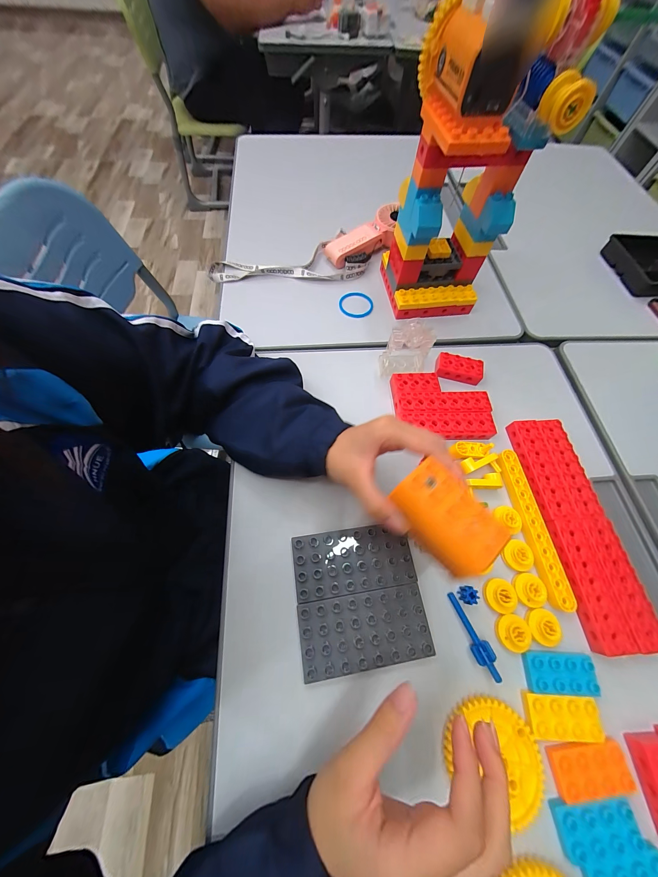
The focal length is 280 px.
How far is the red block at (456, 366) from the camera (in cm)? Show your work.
Endpoints: (435, 363), (483, 374)
True size ≈ 7.2 cm
Apparent size = sqrt((483 - 435)^2 + (374 - 363)^2) = 49 px
Distance from the camera = focal length * true size / apparent size = 280 * 7.2 / 49 = 41.1 cm
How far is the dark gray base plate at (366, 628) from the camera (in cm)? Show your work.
Endpoints: (300, 645), (427, 620)
True size ≈ 12.7 cm
Apparent size = sqrt((427 - 300)^2 + (645 - 620)^2) = 129 px
Distance from the camera = focal length * true size / apparent size = 280 * 12.7 / 129 = 27.6 cm
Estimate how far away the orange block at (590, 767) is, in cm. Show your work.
Endpoints: (552, 776), (627, 763)
True size ≈ 6.5 cm
Apparent size = sqrt((627 - 552)^2 + (776 - 763)^2) = 76 px
Distance from the camera = focal length * true size / apparent size = 280 * 6.5 / 76 = 23.9 cm
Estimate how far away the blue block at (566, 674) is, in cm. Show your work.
Endpoints: (524, 671), (596, 676)
True size ≈ 6.9 cm
Apparent size = sqrt((596 - 524)^2 + (676 - 671)^2) = 72 px
Distance from the camera = focal length * true size / apparent size = 280 * 6.9 / 72 = 26.8 cm
